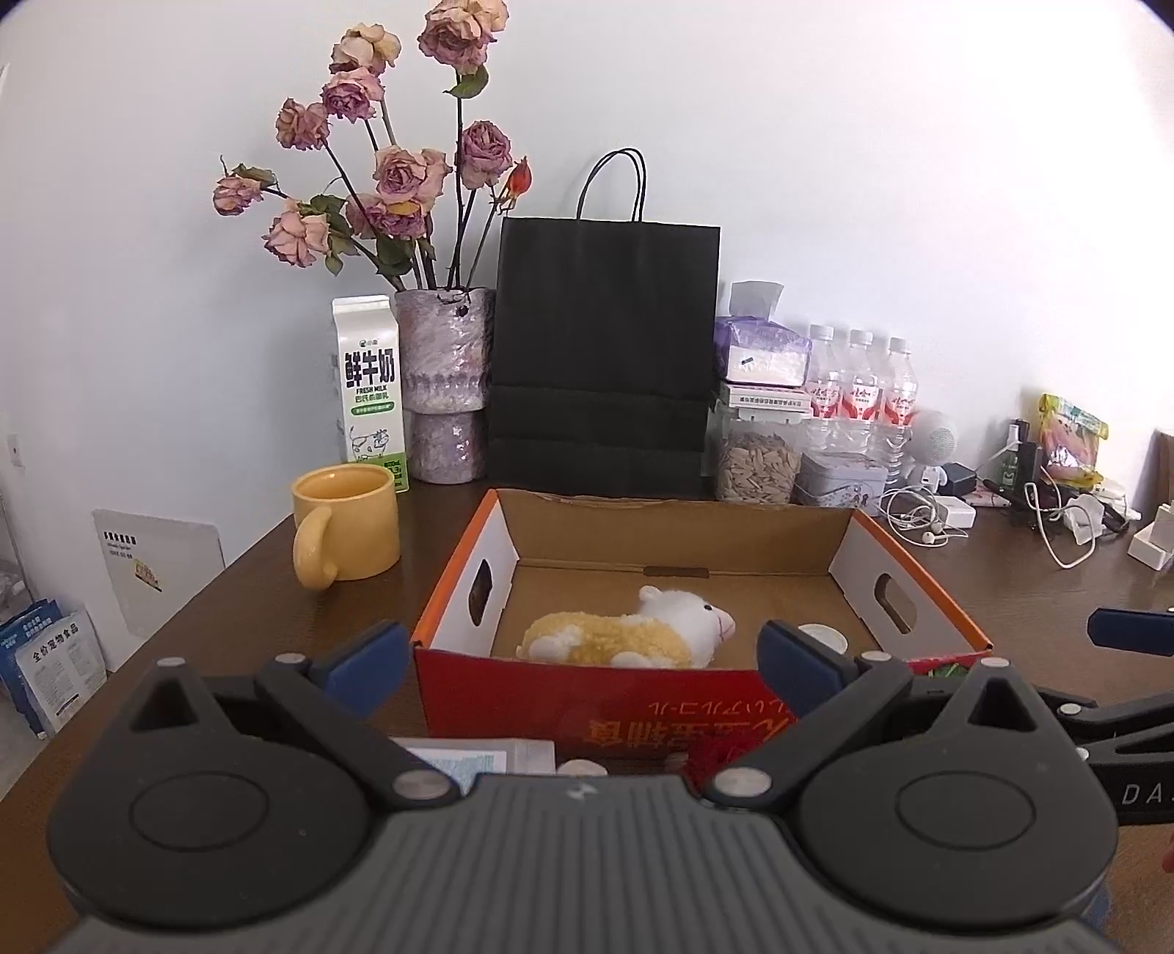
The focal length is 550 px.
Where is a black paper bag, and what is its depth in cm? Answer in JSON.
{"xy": [604, 352], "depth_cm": 60.9}
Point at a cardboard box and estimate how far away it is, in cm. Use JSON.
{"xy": [660, 708], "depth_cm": 25.4}
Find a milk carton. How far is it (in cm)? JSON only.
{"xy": [368, 388], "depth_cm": 57.5}
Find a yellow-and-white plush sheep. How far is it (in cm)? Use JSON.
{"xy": [630, 638], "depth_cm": 29.2}
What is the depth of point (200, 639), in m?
0.333
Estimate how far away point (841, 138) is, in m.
0.586
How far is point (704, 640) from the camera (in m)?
0.314
